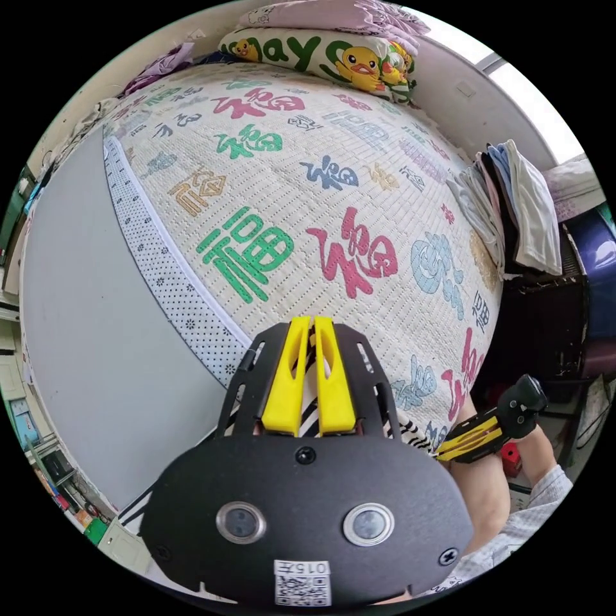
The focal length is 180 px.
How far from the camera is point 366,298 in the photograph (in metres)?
0.226

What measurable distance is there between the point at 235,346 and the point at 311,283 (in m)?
0.111

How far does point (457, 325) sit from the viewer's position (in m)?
0.277

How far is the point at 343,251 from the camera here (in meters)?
0.224

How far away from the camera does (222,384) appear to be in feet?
0.529

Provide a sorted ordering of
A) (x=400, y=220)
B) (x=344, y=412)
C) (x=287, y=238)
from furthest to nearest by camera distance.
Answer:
(x=400, y=220), (x=287, y=238), (x=344, y=412)

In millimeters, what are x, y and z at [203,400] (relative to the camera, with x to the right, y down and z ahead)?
(-109, 89, 152)

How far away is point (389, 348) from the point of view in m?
0.224

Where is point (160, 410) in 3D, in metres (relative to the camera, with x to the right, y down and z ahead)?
(-0.164, 0.105, 0.138)

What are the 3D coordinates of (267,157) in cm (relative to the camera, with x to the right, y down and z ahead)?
(-6.7, -24.4, 21.4)

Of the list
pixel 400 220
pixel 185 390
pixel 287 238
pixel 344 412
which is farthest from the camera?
pixel 400 220

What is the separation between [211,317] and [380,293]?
0.211 m

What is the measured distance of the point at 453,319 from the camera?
27.4 cm

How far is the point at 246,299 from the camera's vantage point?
0.630ft

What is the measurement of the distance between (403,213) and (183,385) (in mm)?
402

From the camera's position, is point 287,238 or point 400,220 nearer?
point 287,238

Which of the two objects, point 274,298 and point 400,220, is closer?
point 274,298

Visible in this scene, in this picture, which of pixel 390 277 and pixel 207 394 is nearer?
pixel 207 394

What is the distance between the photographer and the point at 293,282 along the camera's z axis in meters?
0.207

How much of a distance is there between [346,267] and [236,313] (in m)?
0.145

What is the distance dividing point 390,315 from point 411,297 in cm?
5.3

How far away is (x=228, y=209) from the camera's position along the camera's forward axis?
19.5 centimetres

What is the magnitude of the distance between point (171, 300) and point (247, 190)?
17.1 cm
